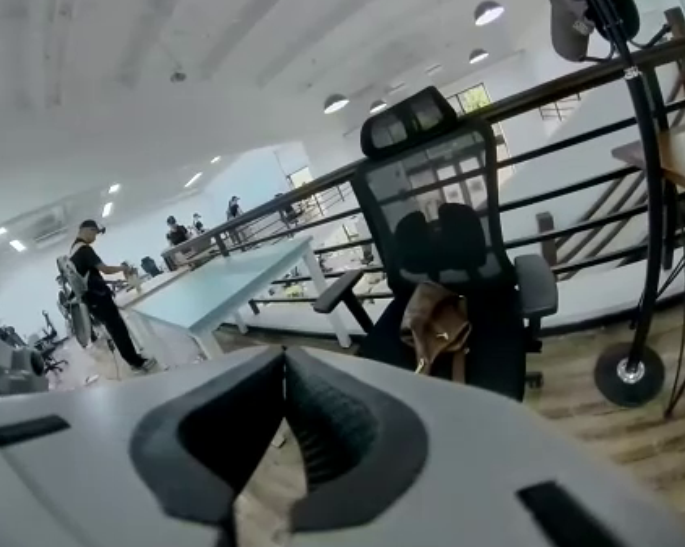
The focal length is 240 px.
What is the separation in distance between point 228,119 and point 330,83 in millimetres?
2397

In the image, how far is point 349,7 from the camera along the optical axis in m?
2.490

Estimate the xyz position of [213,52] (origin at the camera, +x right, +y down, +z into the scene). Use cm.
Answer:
(-175.6, -323.0, 234.1)

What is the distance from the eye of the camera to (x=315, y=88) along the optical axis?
4249 millimetres

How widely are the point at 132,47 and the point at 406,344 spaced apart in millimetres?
3816

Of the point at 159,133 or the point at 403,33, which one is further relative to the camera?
the point at 403,33

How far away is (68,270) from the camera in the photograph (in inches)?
52.54

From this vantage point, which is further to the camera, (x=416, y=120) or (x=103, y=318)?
(x=103, y=318)

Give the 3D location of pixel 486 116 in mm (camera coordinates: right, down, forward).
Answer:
(545, -527, 739)

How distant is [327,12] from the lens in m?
2.480

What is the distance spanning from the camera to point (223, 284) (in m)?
1.044

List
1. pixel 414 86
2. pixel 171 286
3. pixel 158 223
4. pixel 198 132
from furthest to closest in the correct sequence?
pixel 414 86, pixel 158 223, pixel 198 132, pixel 171 286

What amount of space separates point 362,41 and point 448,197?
4.779 meters

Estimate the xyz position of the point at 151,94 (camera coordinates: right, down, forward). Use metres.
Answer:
(-2.679, -2.549, 2.230)

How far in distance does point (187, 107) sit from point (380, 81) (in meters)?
4.123

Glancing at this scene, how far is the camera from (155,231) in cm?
408.7

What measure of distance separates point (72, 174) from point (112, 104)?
1.141m

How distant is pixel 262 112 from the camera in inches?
155.48

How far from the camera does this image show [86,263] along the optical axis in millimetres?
1449

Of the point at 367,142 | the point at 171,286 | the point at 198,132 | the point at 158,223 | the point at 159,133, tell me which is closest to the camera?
the point at 367,142

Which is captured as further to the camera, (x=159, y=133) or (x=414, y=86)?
(x=414, y=86)

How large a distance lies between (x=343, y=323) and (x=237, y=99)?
4.381 metres

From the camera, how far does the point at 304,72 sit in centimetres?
376.9
